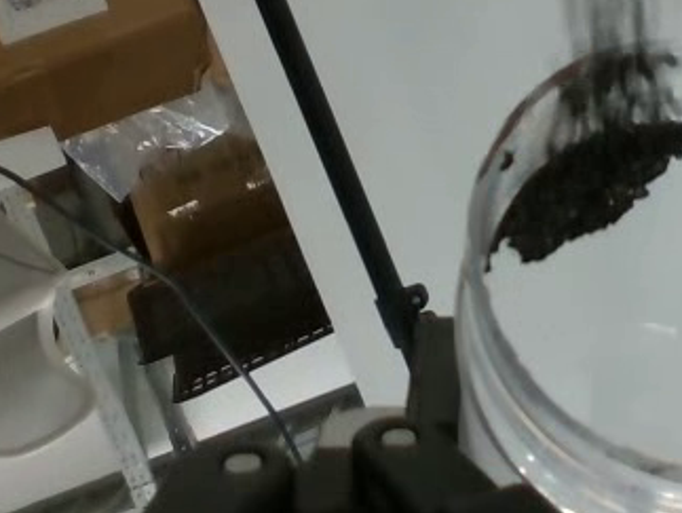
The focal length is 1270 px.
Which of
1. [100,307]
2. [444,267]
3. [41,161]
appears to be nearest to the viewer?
[41,161]

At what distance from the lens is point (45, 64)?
1.130 m

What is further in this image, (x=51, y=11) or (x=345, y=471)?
(x=51, y=11)

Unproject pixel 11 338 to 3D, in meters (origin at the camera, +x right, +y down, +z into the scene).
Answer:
(-0.495, 0.124, 2.000)

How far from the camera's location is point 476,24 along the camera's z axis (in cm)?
98.2

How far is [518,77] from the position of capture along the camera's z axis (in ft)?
3.247

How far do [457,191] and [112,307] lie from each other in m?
1.166

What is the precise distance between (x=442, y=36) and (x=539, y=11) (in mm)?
79

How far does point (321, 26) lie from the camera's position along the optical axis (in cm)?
101.3

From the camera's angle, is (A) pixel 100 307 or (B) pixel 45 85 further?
(A) pixel 100 307

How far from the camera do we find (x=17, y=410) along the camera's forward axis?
199.1 centimetres

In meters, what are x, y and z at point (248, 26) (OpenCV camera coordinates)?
(-0.071, -0.177, 0.988)

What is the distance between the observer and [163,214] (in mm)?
1601

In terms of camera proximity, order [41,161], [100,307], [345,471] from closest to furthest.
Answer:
1. [345,471]
2. [41,161]
3. [100,307]

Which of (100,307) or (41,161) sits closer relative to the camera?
(41,161)

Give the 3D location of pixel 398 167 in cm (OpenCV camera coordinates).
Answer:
(4.6, -7.2, 103.7)

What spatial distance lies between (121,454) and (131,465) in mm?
33

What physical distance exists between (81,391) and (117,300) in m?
0.156

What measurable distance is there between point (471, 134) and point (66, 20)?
369 mm

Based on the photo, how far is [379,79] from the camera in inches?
39.97

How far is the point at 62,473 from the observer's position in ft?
8.938

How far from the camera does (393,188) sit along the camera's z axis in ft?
3.424

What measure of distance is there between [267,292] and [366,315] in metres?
0.605
